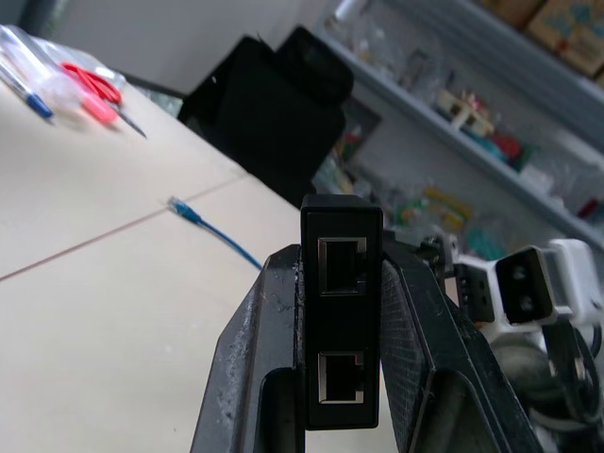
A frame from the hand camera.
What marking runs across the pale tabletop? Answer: A thin, darker straight line, like a seam, runs across it.
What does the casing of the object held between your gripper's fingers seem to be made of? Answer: It seems to be made of black plastic.
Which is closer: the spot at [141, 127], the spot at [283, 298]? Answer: spot at [283, 298]
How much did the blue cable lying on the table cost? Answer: I can't tell what the blue cable cost from a photo.
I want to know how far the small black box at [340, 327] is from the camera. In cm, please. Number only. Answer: 8.9
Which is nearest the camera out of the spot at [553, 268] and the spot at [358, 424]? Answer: spot at [358, 424]
